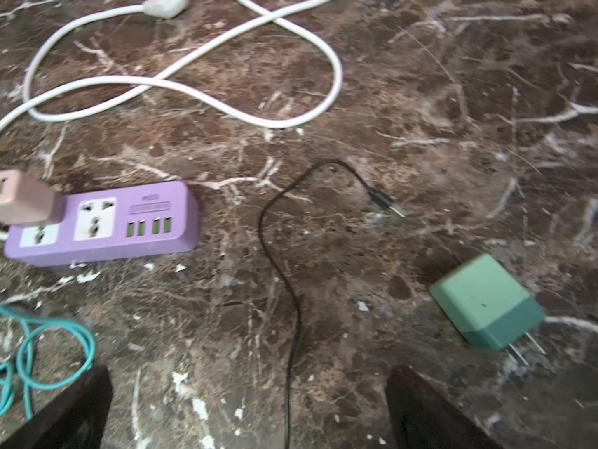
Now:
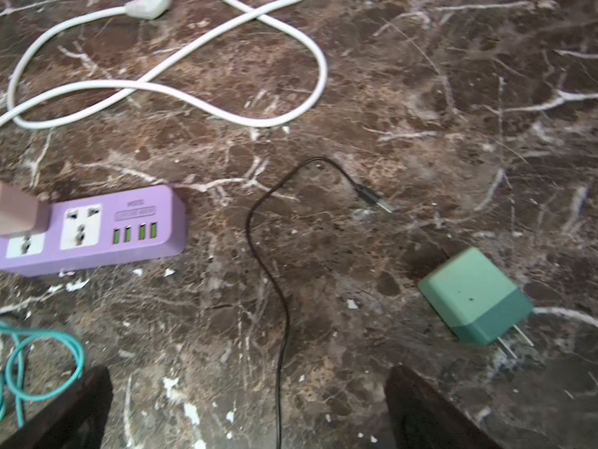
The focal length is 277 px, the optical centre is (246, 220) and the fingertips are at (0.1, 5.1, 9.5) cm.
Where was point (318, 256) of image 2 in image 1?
[329, 257]
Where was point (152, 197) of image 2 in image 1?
[167, 192]
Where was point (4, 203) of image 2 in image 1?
[22, 191]
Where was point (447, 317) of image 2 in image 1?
[459, 322]
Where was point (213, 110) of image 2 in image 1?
[228, 110]
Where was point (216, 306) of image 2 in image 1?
[227, 303]
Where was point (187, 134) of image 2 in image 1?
[201, 132]
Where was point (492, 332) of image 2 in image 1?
[504, 338]
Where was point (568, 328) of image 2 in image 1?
[579, 338]
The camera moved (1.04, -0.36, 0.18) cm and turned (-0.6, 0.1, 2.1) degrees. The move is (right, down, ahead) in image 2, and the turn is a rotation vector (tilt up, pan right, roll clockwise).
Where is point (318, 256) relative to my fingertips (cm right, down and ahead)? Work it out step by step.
Match in image 1: (329, 257)
Lens distortion: small
Corrected for the turn = (329, 257) rotated by (0.6, -0.1, -2.1) degrees = (330, 251)
Shift in x = 330 - 318 = 12 px
Pixels from centre = 330 - 246 = 84 px
Depth = (focal length × move right - pixels from centre × move ahead) / shift = (277 × 1.04 - 84 × 0.18) / 12 = (288.08 - 15.12) / 12 = 272.96 / 12 = 22.7 cm
Right of the camera ≈ 5.9 cm
Down from the camera ≈ 2.8 cm
From the fingertips = (right, down, depth) - fingertips = (5.9, 2.8, 22.7) - (0.1, 5.1, 9.5) = (5.8, -2.3, 13.2) cm
Would closing now pinch that exact spot? no
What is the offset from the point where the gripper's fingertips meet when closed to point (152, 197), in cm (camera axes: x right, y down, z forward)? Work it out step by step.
Match in image 1: (167, 192)
Lens distortion: small
Corrected for the turn = (167, 192) rotated by (0.6, -0.1, -2.1) degrees = (165, 192)
Shift in x = 165 - 152 = 13 px
Pixels from centre = 165 - 246 = -81 px
Depth = (focal length × move right - pixels from centre × move ahead) / shift = (277 × 1.04 - (-81) × 0.18) / 13 = (288.08 - (-14.58)) / 13 = 302.66 / 13 = 23.3 cm
Right of the camera = (x - centre x) × depth / focal length = (152 - 246) × 23.3 / 277 = -7.9 cm
Down from the camera = (y - centre y) × depth / focal length = (197 - 220) × 23.3 / 277 = -1.9 cm
From the fingertips = (right, down, depth) - fingertips = (-7.9, -1.9, 23.3) - (0.1, 5.1, 9.5) = (-8.0, -7.0, 13.8) cm
Would closing now pinch that exact spot? no
